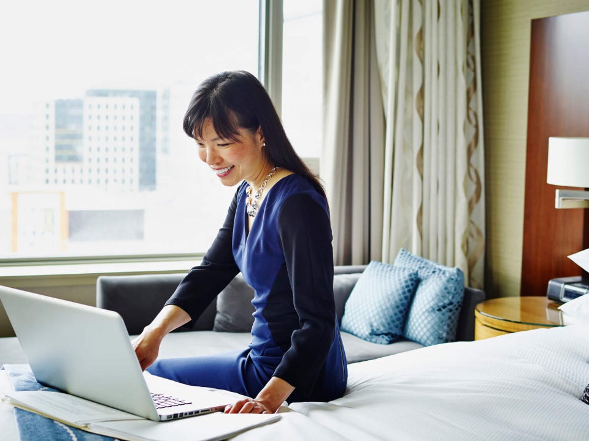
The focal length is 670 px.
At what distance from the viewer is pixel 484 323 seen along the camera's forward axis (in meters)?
2.78

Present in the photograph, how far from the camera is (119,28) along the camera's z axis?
11.7ft

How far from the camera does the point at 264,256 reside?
158cm

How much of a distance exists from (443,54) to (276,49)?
2.97ft

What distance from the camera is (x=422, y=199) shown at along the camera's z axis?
362cm

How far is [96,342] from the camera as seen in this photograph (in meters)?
1.18

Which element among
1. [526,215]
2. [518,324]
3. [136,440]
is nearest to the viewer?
[136,440]

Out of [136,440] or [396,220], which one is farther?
[396,220]

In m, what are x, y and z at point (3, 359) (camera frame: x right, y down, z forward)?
(-1.14, 0.55, 2.60)

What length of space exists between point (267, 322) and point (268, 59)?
95.7 inches

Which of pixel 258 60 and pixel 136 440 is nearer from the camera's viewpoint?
pixel 136 440

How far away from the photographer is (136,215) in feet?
12.0

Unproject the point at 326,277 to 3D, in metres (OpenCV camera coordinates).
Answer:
(0.07, 0.12, 1.45)

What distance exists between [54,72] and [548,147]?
98.7 inches

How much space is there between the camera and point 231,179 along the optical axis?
168 centimetres

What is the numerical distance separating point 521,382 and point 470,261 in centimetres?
219

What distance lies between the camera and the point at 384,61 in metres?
3.63

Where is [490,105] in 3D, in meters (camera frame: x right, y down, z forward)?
(1.06, -0.63, 3.66)

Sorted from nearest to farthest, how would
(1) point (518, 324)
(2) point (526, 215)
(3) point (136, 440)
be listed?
(3) point (136, 440) → (1) point (518, 324) → (2) point (526, 215)

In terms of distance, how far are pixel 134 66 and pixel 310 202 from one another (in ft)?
7.92

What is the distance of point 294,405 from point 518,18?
2.73 metres

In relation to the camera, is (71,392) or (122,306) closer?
(71,392)

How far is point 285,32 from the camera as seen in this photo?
3767mm
